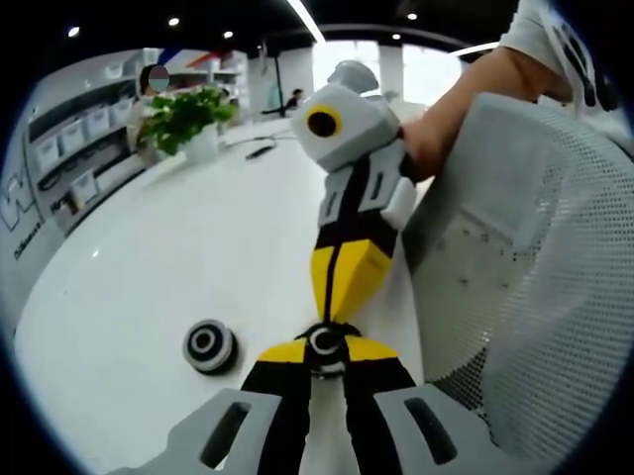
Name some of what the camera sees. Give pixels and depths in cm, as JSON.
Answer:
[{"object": "small metal wheel", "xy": [325, 339], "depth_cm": 12.4}]

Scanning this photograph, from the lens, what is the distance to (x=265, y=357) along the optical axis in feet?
0.277

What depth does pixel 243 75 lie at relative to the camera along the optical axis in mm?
3026

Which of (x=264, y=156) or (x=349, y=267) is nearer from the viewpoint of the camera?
(x=349, y=267)

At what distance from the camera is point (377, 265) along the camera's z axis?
120mm

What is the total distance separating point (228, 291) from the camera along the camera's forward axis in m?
0.182

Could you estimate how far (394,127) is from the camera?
0.454ft

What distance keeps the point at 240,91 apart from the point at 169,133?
3851 millimetres

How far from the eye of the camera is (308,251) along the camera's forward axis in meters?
0.219

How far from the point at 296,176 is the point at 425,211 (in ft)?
0.830

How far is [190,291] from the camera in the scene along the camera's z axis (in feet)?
0.598

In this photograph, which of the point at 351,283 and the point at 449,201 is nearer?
the point at 351,283

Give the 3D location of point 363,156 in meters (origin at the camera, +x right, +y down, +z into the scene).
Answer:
(0.033, -0.070, 0.158)

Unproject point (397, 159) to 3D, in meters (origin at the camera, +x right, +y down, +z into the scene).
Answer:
(0.051, -0.057, 0.129)

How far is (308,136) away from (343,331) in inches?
5.71

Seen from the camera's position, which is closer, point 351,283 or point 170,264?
point 351,283

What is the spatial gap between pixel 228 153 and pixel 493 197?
2.520 feet

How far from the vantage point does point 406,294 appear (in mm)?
169
